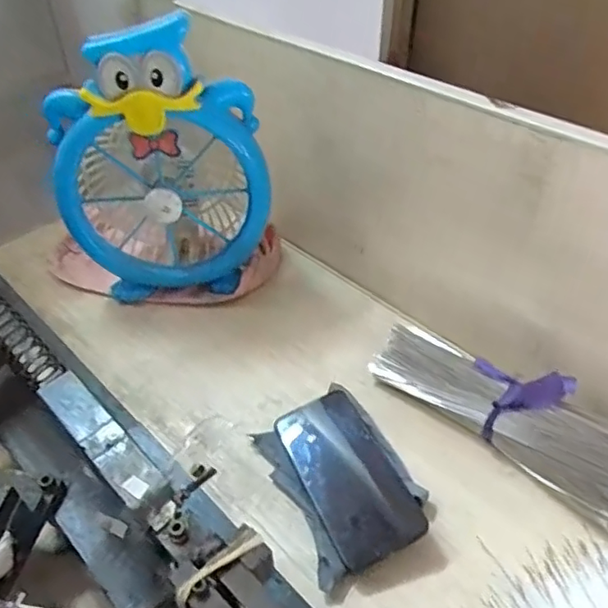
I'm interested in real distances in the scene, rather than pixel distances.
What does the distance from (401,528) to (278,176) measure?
441mm

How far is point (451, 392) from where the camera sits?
58.0cm

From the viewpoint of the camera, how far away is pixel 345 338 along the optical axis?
67.0cm

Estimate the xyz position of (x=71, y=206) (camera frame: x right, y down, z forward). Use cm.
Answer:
(-24.0, -10.1, 61.5)

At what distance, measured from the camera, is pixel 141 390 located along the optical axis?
0.63 m

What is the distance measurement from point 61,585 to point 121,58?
0.46 meters

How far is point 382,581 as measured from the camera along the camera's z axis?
48.2 centimetres

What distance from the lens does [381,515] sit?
0.49 metres

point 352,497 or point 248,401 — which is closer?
point 352,497

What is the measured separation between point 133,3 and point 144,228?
0.32 m

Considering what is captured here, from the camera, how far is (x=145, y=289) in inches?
28.87

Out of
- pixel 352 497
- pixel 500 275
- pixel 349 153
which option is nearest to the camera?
pixel 352 497

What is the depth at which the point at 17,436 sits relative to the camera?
22.79 inches

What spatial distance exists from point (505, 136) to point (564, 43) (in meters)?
1.50

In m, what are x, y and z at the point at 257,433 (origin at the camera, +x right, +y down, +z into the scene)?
(-0.046, 0.126, 0.583)

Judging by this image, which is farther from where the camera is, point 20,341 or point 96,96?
point 96,96

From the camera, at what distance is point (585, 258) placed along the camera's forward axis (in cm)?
50.0

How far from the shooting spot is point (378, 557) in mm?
483

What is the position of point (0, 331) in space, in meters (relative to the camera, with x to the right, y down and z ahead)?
(-0.246, 0.023, 0.481)

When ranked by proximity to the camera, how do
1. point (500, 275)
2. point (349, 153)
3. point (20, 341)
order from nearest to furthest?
point (20, 341), point (500, 275), point (349, 153)

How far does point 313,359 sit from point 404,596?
25.5cm

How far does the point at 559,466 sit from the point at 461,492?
0.282ft

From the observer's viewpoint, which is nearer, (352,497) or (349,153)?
(352,497)
